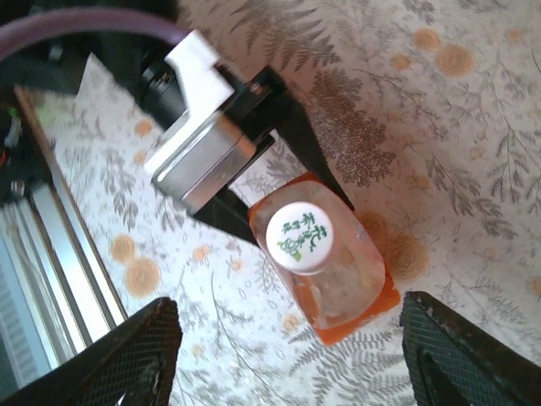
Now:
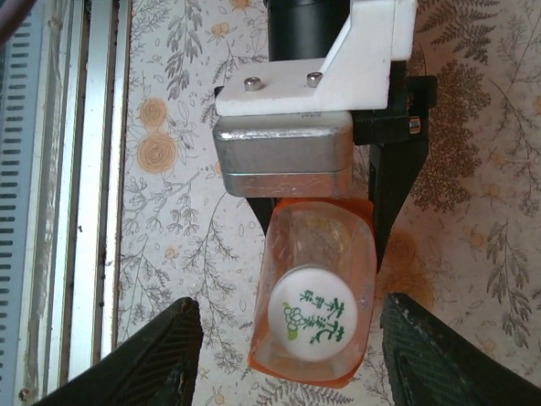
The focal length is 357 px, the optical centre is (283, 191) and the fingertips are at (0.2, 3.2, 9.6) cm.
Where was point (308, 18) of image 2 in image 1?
[171, 96]
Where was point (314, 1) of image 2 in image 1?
[168, 84]
